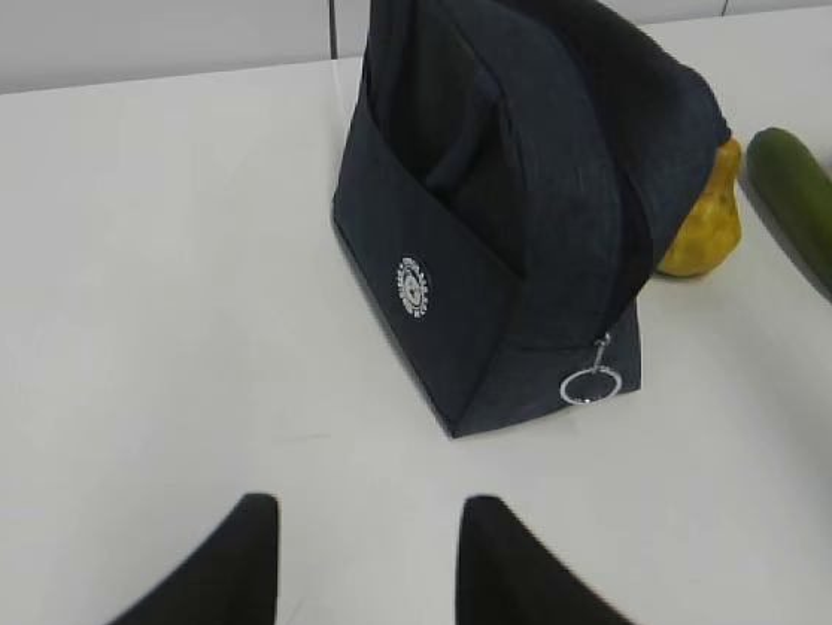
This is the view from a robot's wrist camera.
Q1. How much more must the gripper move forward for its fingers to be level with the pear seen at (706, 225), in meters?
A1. 0.30 metres

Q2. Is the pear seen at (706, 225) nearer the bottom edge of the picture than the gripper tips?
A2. no

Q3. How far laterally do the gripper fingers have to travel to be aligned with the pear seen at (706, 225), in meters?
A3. right by 0.19 metres

